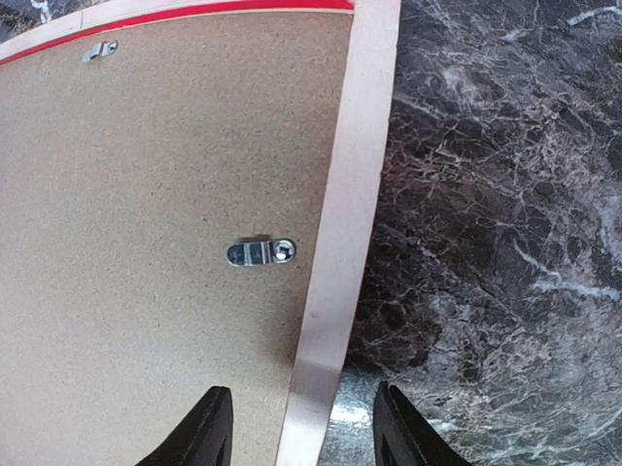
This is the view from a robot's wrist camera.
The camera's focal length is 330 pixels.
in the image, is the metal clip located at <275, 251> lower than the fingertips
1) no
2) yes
1
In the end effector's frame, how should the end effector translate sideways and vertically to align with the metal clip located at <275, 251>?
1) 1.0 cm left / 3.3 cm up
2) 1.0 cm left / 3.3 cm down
1
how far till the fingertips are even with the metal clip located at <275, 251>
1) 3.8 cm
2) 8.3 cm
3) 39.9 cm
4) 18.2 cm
1
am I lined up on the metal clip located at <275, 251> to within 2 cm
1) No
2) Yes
1
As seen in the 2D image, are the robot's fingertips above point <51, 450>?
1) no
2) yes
2
